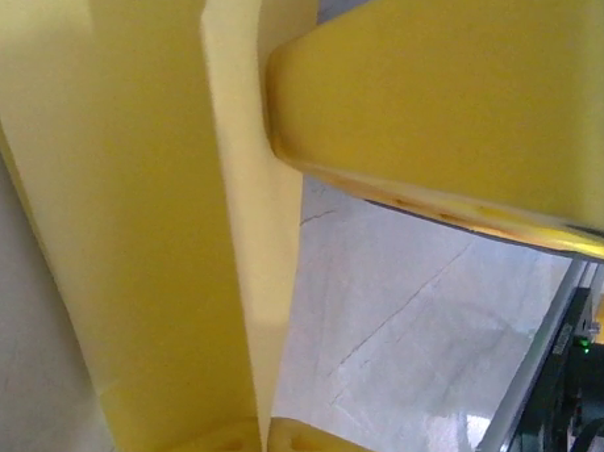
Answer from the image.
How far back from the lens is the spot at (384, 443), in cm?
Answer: 15.0
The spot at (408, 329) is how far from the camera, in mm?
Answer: 161
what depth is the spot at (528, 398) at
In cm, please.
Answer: 30.6
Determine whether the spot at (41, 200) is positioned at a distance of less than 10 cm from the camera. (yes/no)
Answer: yes
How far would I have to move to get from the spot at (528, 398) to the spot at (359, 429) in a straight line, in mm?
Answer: 209
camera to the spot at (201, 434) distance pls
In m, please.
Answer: 0.078
